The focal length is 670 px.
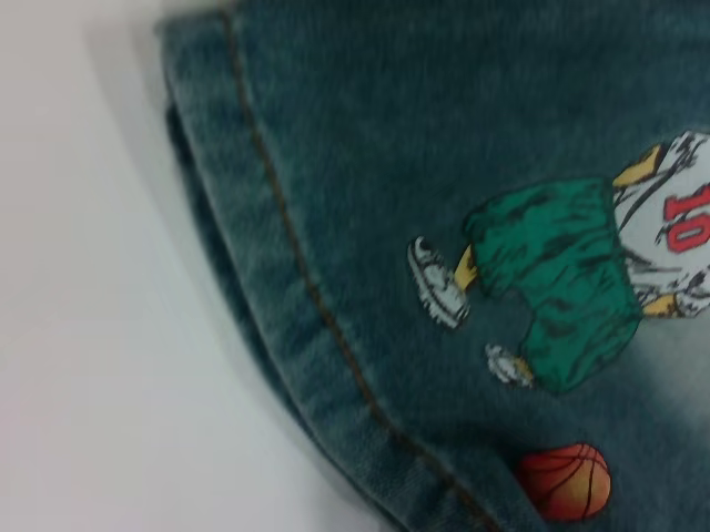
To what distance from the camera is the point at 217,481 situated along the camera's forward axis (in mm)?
154

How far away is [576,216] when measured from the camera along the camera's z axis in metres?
0.20

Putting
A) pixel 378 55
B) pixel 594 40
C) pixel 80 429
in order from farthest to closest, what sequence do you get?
1. pixel 594 40
2. pixel 378 55
3. pixel 80 429

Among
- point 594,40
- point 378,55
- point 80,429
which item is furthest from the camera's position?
point 594,40

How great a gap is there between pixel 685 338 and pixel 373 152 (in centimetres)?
13.1

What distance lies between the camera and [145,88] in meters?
0.15

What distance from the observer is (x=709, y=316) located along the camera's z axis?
0.23 m

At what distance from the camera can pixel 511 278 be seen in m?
0.19

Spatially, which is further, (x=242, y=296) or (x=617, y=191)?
(x=617, y=191)

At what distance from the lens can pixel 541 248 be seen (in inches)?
7.78

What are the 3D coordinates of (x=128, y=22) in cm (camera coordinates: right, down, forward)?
(-4.7, -5.3, 14.6)

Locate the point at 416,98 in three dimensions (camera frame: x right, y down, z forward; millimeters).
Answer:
(18, -45, 177)

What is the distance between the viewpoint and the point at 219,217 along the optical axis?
155 mm

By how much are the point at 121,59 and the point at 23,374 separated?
6.9 cm

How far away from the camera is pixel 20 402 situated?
0.447 feet

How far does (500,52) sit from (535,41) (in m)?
0.01

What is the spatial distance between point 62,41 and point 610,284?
0.17 metres

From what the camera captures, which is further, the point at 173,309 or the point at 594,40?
the point at 594,40

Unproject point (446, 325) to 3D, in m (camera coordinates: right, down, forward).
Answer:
(0.027, 0.015, 0.184)

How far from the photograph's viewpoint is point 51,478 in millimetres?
138

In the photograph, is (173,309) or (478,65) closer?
(173,309)

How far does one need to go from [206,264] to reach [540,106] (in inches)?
4.24

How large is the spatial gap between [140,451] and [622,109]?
17.0cm
